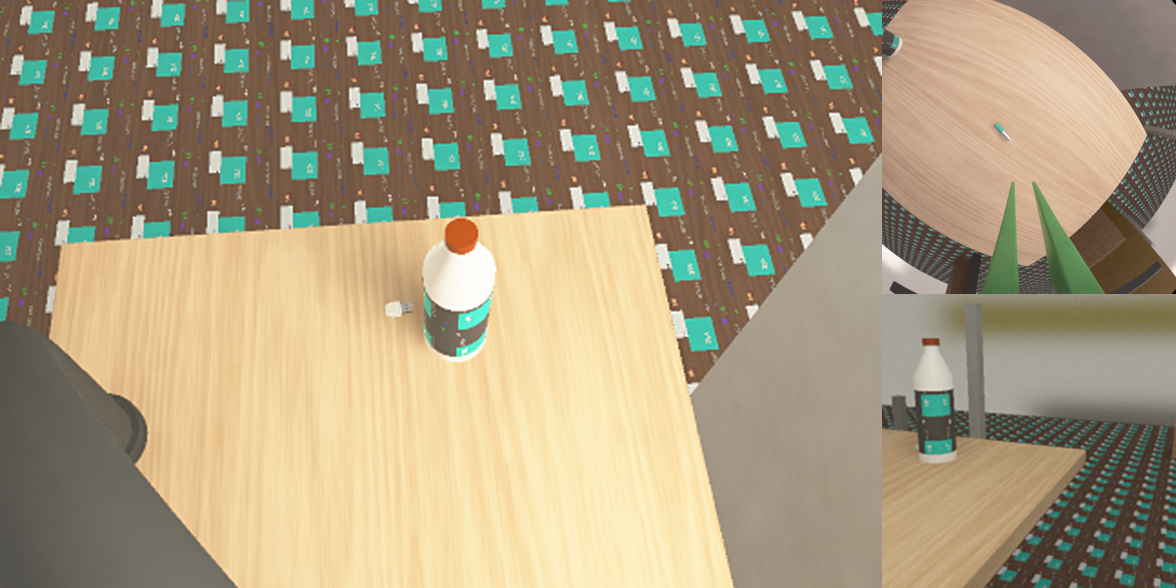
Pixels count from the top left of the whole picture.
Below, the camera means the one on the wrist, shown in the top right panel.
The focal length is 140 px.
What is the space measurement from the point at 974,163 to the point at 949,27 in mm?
350

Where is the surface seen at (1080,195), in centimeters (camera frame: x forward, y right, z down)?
(34.9, 14.8, 13.4)

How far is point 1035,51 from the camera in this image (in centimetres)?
24.7

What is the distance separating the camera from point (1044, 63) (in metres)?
0.256

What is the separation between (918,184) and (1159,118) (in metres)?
2.694

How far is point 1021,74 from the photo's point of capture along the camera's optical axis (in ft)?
0.838

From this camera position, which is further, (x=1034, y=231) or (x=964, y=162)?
(x=1034, y=231)

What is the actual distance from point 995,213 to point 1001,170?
0.132 meters

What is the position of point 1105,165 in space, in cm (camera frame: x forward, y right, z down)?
(34.0, 22.0, 5.2)

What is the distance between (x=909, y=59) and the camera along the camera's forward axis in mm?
194

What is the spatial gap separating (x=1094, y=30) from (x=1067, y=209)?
26.53 inches

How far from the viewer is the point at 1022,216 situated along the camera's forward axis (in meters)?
0.338

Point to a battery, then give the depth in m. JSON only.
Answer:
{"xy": [1002, 131], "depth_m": 0.267}

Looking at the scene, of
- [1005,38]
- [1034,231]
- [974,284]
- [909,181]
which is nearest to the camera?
[1005,38]

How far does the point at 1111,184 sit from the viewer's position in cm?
36.2

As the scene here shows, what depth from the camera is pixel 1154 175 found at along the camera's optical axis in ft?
5.448

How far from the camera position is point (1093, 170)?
0.335 meters

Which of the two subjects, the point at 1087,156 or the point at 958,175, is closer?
the point at 958,175
